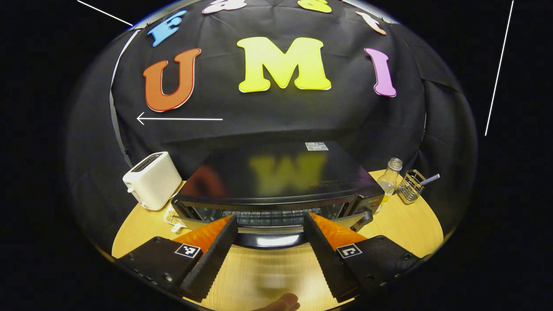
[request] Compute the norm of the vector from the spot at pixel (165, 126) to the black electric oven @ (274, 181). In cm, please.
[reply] Roughly 55.2 cm
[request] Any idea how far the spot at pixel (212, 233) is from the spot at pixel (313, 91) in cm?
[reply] Roughly 51.2 cm
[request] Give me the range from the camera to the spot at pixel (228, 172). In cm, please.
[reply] Roughly 22.2 cm
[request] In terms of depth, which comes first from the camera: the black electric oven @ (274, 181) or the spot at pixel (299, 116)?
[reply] The black electric oven @ (274, 181)
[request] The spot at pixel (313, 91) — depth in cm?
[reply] Roughly 44.0 cm
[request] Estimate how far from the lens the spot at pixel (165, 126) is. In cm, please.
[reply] Roughly 44.5 cm
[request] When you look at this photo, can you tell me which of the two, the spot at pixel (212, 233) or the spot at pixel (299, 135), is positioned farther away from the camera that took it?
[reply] The spot at pixel (299, 135)
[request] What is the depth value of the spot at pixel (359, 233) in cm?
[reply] Roughly 25.6 cm
